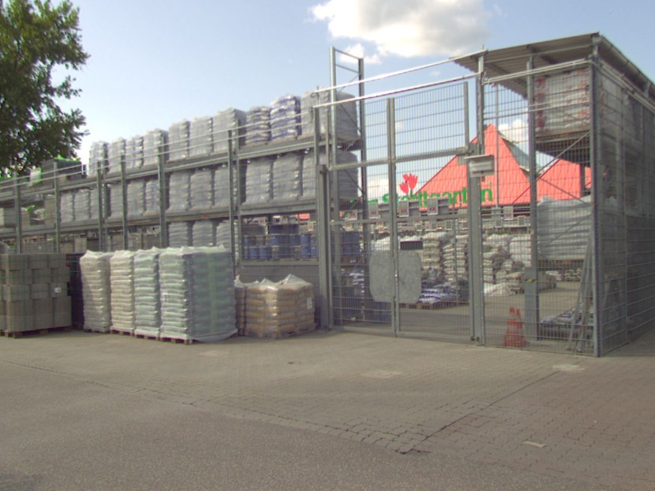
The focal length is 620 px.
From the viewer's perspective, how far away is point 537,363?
8271mm

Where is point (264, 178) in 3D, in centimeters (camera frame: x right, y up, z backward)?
(-142, 146, -1379)

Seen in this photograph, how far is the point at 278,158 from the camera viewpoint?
14.8m

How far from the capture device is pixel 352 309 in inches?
451

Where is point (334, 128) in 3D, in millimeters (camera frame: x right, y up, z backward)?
(111, 2274, -12431)

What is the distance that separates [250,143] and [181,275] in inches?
177

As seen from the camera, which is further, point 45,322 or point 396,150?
point 45,322

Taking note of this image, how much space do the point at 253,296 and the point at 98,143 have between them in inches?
360

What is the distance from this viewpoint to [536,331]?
10.4 metres

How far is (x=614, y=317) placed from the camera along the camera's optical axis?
30.6 feet

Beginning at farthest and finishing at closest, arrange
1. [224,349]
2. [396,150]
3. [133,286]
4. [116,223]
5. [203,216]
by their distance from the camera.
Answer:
1. [116,223]
2. [203,216]
3. [133,286]
4. [396,150]
5. [224,349]

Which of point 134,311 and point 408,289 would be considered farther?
point 134,311

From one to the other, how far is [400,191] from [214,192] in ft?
18.4

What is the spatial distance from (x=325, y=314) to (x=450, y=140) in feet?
12.9

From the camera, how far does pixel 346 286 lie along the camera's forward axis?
42.9 feet

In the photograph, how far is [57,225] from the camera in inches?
718

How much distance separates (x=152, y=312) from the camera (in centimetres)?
1108

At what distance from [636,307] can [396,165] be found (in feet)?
14.8

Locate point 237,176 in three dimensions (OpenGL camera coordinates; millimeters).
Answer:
(-1977, 1464, -13447)

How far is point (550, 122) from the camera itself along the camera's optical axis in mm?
10513

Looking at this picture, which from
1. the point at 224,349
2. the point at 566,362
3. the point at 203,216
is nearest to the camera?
the point at 566,362

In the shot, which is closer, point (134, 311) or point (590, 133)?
point (590, 133)

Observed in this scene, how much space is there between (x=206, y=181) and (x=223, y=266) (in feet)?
14.5
